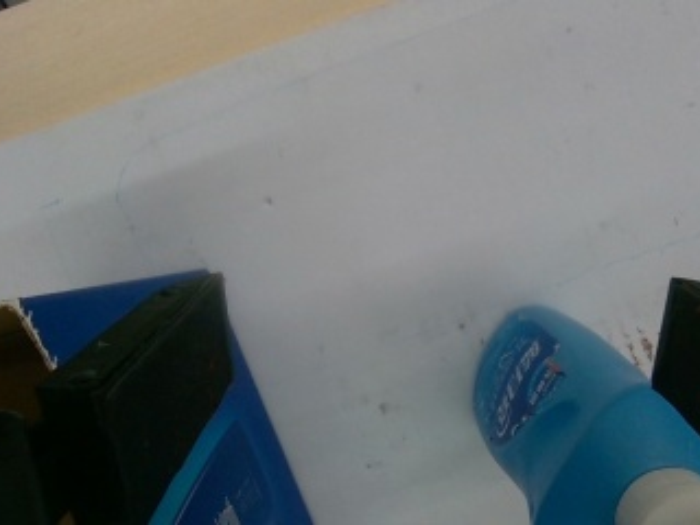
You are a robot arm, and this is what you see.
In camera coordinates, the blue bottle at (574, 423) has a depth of 15.1 cm.
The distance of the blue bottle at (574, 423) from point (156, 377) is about 13.4 cm.
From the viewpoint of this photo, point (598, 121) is 27.1 cm away.
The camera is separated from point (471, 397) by 29.2 cm.
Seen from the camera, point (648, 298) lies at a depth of 27.7 cm.
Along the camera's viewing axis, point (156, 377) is 7.4 cm out.
